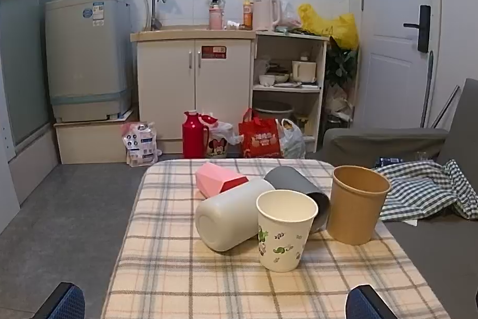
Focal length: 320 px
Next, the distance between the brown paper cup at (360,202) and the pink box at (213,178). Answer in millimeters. 215 mm
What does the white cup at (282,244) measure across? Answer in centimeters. 6 cm
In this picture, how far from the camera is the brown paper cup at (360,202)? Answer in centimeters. 38 cm
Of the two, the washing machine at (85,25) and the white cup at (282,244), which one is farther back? The washing machine
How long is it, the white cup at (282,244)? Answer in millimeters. 99 mm
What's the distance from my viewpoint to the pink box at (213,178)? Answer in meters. 0.48 m
